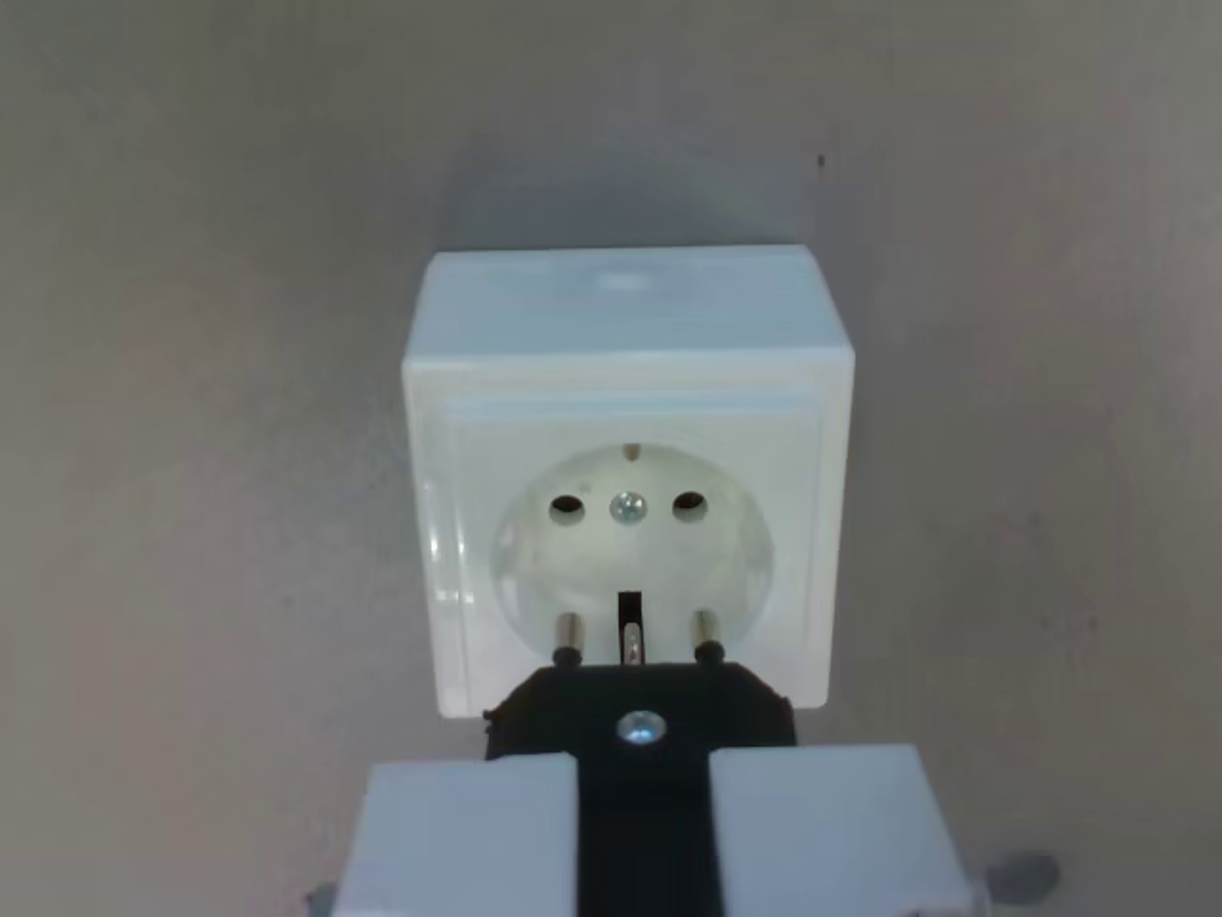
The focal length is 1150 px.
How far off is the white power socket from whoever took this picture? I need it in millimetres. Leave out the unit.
154
